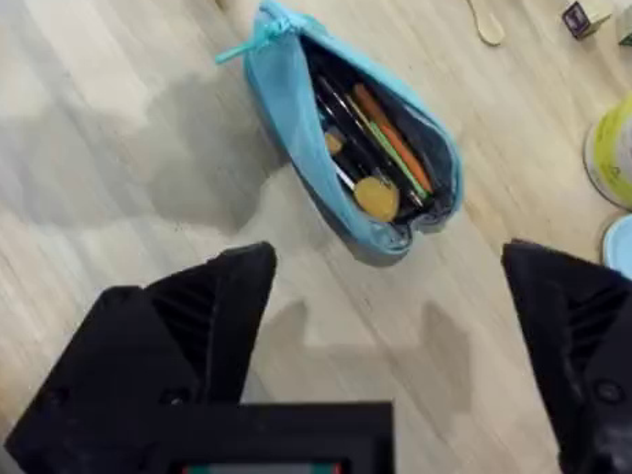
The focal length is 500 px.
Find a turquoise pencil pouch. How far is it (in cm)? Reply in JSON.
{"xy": [295, 56], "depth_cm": 35.9}
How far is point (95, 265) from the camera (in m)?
0.40
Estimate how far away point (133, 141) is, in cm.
42.0
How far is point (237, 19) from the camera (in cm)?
45.5
